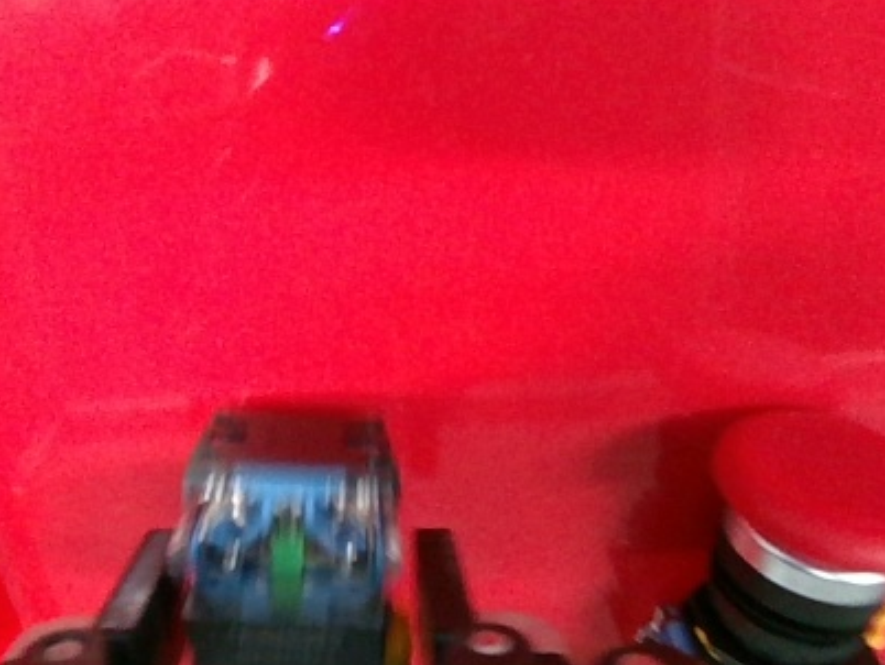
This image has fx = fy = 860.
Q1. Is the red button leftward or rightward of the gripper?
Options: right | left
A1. right

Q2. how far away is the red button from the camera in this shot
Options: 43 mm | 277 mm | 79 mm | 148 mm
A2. 148 mm

